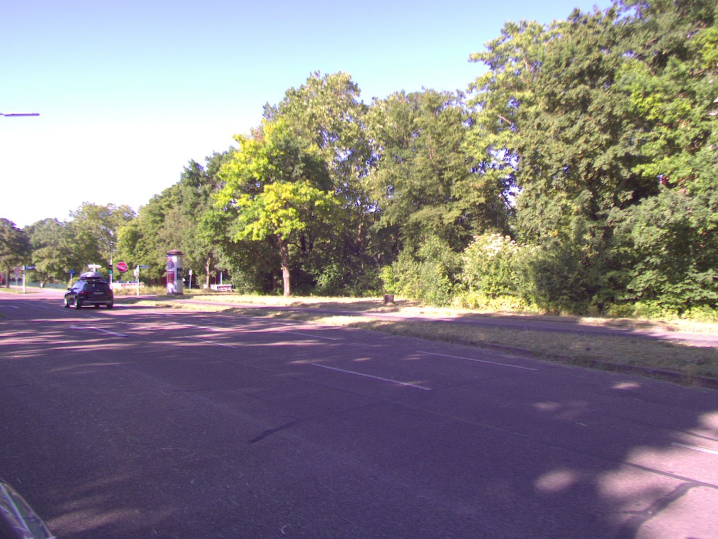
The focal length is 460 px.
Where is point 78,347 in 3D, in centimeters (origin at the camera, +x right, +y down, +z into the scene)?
(-640, 173, 1079)

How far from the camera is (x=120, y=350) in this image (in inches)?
406

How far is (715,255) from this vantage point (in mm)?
14522

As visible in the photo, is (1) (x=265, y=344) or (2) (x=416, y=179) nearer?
(1) (x=265, y=344)

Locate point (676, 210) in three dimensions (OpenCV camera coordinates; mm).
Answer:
(10504, -1885, 14888)

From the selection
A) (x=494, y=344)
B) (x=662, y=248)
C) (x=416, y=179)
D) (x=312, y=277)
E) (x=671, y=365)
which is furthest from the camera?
(x=312, y=277)

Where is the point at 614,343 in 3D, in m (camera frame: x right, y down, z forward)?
(5.87, 1.65, 10.42)

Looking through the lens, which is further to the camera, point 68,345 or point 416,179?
point 416,179

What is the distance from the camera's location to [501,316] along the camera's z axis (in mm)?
17733

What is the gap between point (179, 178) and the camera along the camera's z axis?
36.0m

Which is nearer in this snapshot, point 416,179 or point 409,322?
point 409,322

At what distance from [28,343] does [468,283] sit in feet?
61.2

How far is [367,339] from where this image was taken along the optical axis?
13.3 metres

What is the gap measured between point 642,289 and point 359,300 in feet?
63.1

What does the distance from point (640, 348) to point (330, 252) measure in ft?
128

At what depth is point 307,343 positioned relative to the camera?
12.3 m

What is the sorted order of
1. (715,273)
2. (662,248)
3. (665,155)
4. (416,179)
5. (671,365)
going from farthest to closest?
(416,179)
(662,248)
(665,155)
(715,273)
(671,365)

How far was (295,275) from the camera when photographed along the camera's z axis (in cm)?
4146

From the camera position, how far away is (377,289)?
113ft

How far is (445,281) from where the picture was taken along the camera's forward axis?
23751 millimetres

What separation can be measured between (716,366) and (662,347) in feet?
6.60

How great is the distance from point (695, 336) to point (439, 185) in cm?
2034

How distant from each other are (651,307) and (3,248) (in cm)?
9187
